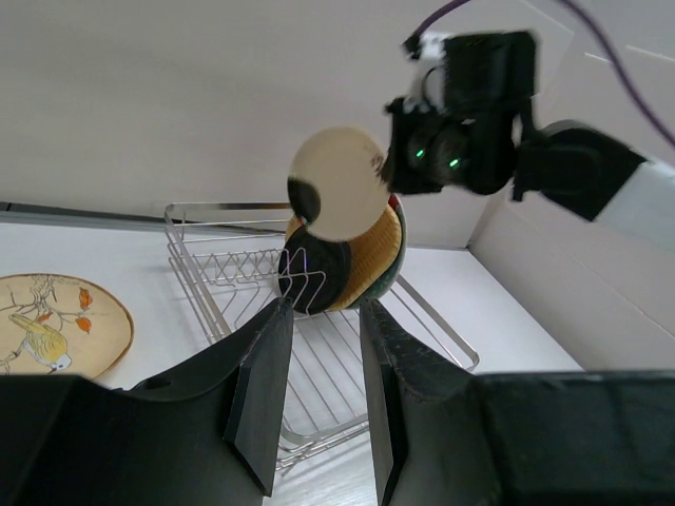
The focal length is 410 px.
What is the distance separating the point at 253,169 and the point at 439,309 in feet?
1.46

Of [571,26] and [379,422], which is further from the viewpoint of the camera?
[571,26]

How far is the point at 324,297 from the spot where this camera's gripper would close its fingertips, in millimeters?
472

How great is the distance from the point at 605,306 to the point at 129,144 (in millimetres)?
936

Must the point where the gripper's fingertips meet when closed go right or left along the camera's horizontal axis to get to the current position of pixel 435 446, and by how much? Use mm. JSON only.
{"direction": "right", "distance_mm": 18}

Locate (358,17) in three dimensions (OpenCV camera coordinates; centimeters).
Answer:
(2.9, -39.5, 67.0)

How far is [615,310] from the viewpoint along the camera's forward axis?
0.81 metres

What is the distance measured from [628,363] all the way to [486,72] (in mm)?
750

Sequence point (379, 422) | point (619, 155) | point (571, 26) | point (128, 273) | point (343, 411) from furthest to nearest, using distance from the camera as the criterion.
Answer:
point (571, 26), point (128, 273), point (343, 411), point (619, 155), point (379, 422)

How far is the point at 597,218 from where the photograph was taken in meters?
0.30

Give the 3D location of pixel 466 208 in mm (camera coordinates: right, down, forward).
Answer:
(322, -129, 1051)

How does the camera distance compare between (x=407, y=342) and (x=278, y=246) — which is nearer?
(x=407, y=342)

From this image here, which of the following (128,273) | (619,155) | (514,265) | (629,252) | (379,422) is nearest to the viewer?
(379,422)

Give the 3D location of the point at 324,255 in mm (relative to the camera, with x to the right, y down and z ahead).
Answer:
(-24, -5, 622)

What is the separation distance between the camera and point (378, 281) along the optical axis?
0.60 m

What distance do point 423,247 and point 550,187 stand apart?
0.75m

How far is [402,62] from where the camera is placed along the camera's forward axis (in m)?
0.75

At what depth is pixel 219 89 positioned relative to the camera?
2.138ft

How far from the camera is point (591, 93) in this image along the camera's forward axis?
0.85m

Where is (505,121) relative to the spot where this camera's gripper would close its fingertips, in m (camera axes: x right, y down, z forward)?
(0.133, -0.122, 0.167)

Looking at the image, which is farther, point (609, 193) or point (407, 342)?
point (609, 193)

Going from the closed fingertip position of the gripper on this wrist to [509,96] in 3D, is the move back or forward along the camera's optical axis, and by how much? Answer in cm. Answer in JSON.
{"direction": "forward", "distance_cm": 15.8}

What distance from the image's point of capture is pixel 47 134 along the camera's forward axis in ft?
1.96

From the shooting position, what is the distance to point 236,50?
0.63 m

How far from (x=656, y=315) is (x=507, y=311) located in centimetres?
26.3

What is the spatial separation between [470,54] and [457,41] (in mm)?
16

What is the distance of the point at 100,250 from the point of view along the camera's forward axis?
62.6 centimetres
